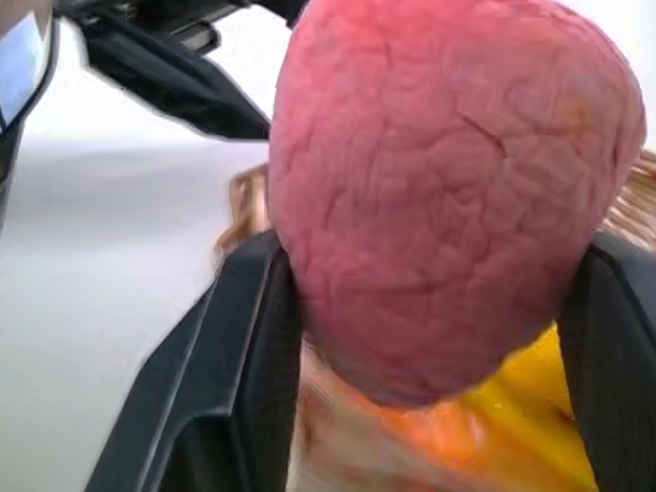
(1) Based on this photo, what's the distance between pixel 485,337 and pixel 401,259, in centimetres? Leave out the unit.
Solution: 1.7
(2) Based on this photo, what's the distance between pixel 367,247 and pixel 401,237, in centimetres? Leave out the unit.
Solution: 0.5
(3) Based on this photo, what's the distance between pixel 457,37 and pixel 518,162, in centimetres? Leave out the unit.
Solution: 1.8
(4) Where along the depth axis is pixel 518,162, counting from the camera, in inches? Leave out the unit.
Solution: 2.8
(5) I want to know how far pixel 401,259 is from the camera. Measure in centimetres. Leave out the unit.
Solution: 7.7
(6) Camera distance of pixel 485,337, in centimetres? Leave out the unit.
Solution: 8.1
